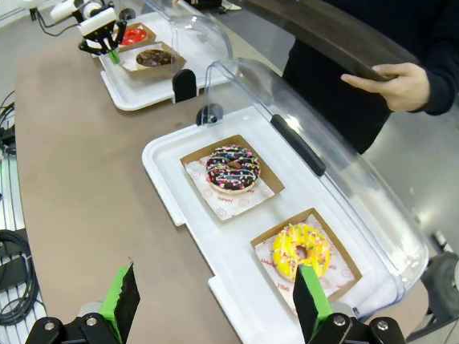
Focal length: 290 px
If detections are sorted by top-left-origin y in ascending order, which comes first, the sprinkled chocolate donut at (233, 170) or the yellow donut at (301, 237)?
the sprinkled chocolate donut
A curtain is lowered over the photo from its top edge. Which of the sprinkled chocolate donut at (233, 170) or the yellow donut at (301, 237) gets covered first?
the sprinkled chocolate donut
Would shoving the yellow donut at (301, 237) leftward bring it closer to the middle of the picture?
yes
